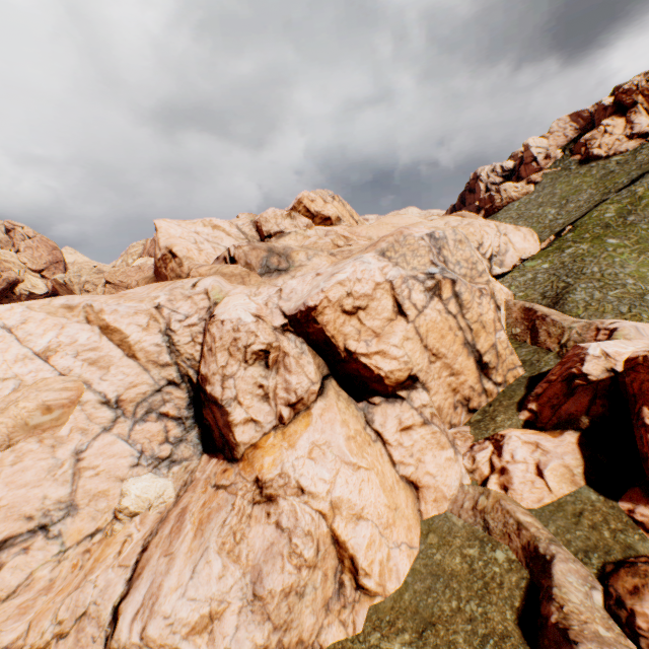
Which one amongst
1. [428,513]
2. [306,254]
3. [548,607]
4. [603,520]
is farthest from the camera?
[306,254]

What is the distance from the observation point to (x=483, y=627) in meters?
13.5

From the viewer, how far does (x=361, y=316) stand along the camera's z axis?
2262 cm

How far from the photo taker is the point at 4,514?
20109 mm

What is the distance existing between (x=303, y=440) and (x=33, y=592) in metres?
17.7

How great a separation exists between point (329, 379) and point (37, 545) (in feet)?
69.4

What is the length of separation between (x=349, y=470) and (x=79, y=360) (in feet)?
70.5

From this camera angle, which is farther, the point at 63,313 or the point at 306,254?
the point at 306,254

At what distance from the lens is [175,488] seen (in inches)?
912

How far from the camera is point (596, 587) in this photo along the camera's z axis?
13.2 m

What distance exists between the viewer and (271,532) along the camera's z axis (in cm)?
1647

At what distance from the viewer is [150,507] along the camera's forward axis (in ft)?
71.6

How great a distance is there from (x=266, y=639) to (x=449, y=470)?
13.0m

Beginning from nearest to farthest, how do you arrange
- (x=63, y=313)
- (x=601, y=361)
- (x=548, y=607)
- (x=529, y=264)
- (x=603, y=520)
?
1. (x=548, y=607)
2. (x=603, y=520)
3. (x=601, y=361)
4. (x=63, y=313)
5. (x=529, y=264)

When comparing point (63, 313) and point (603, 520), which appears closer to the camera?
point (603, 520)

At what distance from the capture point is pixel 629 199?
43.5m

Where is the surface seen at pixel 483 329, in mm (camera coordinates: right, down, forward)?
(12700, 365, 25969)

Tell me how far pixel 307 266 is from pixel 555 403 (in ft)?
73.9

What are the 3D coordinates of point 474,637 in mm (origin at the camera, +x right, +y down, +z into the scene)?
(6107, 12774, 13250)

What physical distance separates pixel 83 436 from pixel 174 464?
658cm

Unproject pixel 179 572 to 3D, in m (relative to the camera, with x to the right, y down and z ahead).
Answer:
(-7.13, 12.24, 16.02)

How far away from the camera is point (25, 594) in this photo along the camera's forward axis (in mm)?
18594

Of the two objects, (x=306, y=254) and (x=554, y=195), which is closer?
(x=306, y=254)
